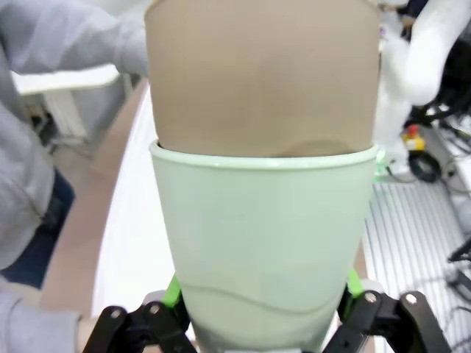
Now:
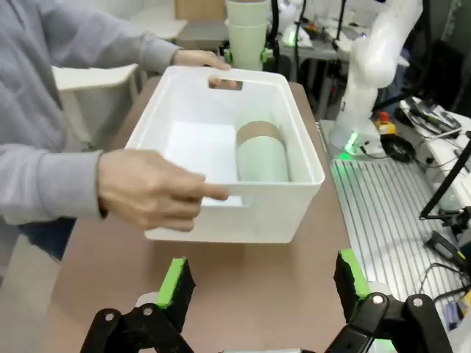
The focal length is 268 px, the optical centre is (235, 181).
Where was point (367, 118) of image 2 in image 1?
[397, 135]
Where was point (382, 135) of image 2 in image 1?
[409, 152]
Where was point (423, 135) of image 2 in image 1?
[452, 154]
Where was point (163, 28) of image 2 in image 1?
hidden
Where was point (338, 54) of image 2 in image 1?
hidden
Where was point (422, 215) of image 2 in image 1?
[449, 259]
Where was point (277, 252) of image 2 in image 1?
hidden
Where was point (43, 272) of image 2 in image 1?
hidden
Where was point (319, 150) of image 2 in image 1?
hidden
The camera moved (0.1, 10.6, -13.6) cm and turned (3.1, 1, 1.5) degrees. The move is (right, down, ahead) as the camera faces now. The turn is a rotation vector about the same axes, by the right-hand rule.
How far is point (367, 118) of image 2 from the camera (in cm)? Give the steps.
Match in image 1: (397, 135)
Lens distortion: too large to triangulate
Depth by eye ≈ 84.1 cm
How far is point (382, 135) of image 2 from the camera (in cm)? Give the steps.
Match in image 1: (409, 152)
Lens distortion: too large to triangulate
Depth by eye ≈ 96.9 cm
